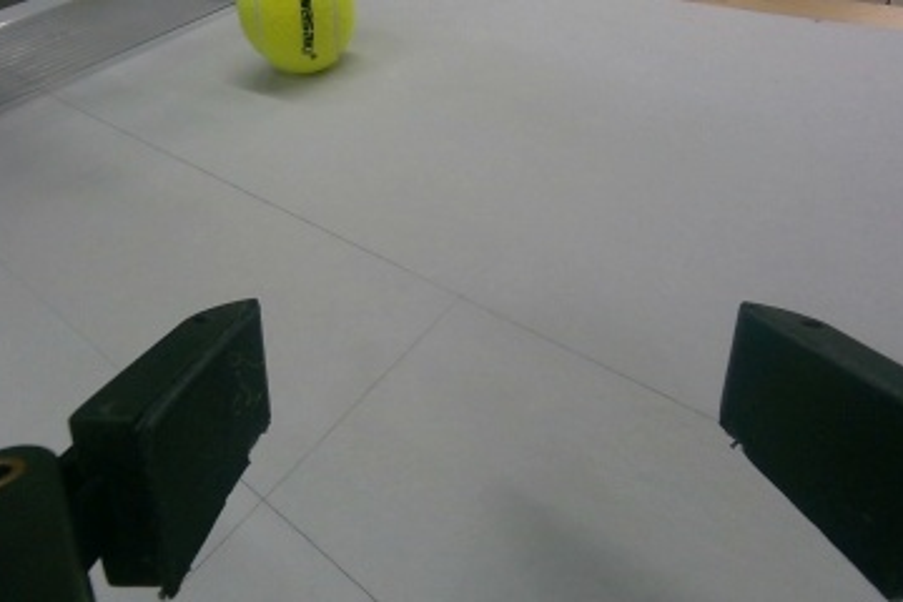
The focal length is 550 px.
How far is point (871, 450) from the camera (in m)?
0.067
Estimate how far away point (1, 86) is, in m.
0.358
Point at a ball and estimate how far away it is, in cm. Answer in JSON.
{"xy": [294, 31], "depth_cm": 30.1}
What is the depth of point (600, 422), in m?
0.161
